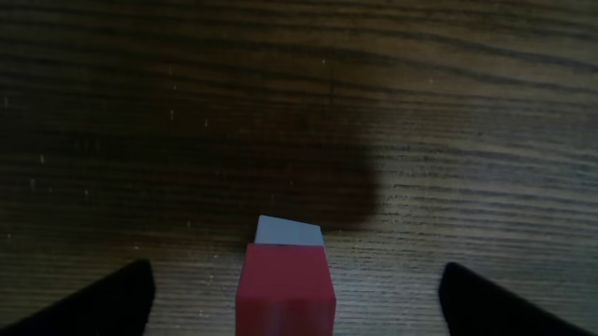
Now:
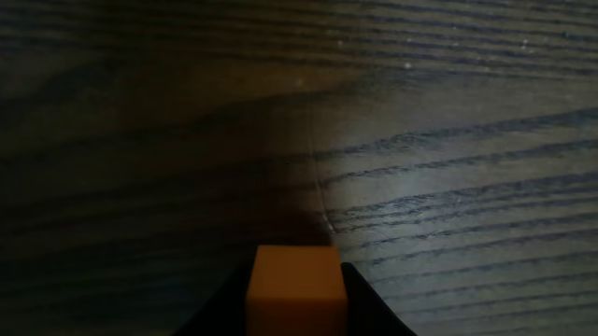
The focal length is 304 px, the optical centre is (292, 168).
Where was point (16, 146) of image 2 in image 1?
out of view
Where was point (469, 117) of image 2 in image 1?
out of view
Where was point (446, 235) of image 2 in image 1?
out of view
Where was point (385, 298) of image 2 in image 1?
out of view
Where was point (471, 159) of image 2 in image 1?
out of view
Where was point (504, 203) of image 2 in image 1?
out of view
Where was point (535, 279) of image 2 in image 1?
out of view
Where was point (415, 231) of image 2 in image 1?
out of view
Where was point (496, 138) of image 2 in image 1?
out of view
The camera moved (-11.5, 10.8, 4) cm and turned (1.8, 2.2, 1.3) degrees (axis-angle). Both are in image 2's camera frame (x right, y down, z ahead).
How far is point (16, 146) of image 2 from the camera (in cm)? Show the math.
Same point in image 1: out of view, so can't triangulate
Estimated depth ≈ 8.7 cm
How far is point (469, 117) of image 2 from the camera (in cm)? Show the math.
Same point in image 1: out of view, so can't triangulate
Estimated depth ≈ 9.7 cm
